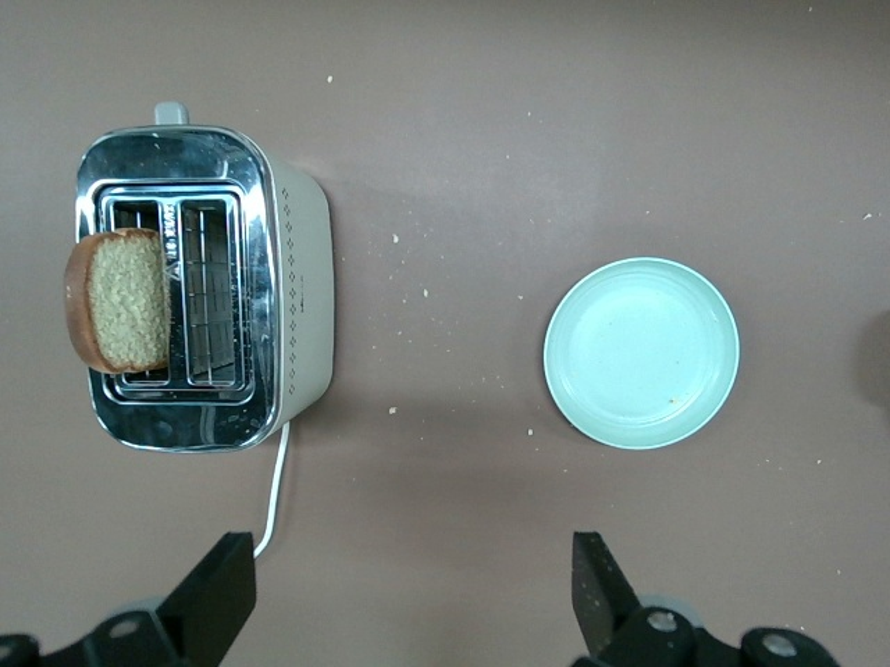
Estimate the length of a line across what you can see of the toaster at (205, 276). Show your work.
Physical size: about 24.1 cm
Opposite edges: (205, 127), (205, 450)
Size in the image = 450 - 127 = 323 px
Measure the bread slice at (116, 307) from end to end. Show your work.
Physical size: about 9.8 cm
Opposite edges: (112, 232), (121, 371)
Size in the image = sqrt((121 - 112)^2 + (371 - 232)^2) = 139 px
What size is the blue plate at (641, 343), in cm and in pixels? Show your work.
Physical size: about 19.9 cm
Opposite edges: (544, 352), (739, 352)
Size in the image = 739 - 544 = 195 px
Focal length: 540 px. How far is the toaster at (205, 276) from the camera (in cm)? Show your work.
Distance = focal length * physical size / size in the image = 540 * 24.1 / 323 = 40.3 cm
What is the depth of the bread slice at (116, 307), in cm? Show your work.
Distance = focal length * physical size / size in the image = 540 * 9.8 / 139 = 38.1 cm
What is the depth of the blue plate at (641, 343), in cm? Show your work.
Distance = focal length * physical size / size in the image = 540 * 19.9 / 195 = 55.1 cm
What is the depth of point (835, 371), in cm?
56.2
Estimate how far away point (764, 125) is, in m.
0.538
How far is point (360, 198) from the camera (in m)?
0.565
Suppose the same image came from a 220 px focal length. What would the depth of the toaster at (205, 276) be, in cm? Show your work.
Distance = focal length * physical size / size in the image = 220 * 24.1 / 323 = 16.4 cm
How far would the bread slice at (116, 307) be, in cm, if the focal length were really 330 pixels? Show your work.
Distance = focal length * physical size / size in the image = 330 * 9.8 / 139 = 23.3 cm
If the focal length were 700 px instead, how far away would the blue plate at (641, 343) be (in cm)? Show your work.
Distance = focal length * physical size / size in the image = 700 * 19.9 / 195 = 71.4 cm
